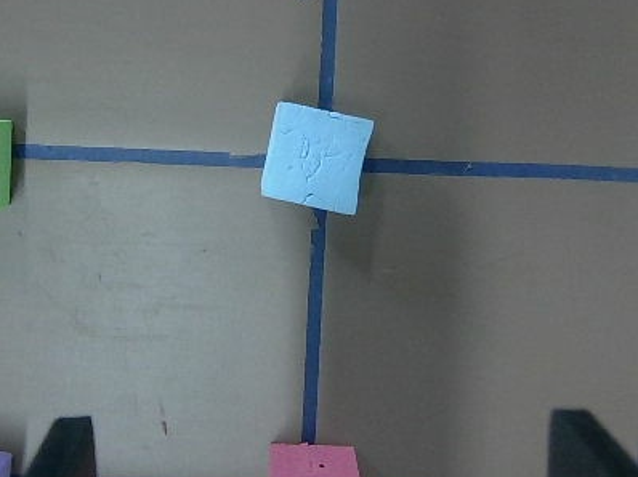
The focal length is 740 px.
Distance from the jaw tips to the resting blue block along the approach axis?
12.0 inches

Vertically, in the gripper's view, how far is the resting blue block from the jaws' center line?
Up 1.4 inches

